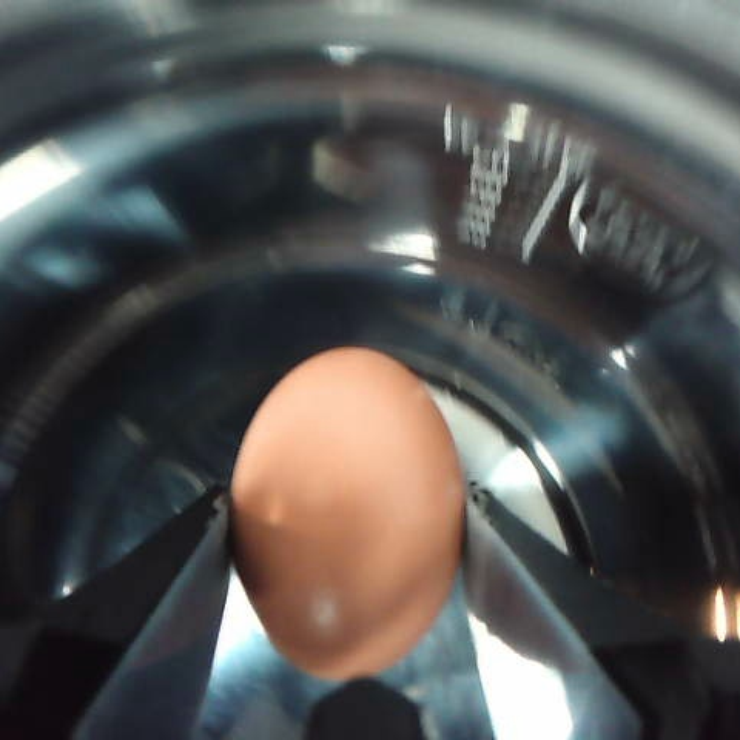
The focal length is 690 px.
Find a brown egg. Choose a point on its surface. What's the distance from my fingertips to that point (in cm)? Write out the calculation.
Where the fingertips would meet: at (355, 502), depth ≈ 13.4 cm
Brown egg: at (349, 481), depth ≈ 10.8 cm
Ahead = object depth - fingertip depth = 10.8 - 13.4 = -2.6 cm
Right of the fingertips ≈ -0.1 cm
Down from the fingertips ≈ -0.8 cm
Straight-line distance = √(ahead² + right² + down²) = √((-2.6)² + (-0.1)² + (-0.8)²) = 2.7 cm
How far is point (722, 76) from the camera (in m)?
0.118
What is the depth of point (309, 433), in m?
0.113
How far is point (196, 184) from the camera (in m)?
0.150
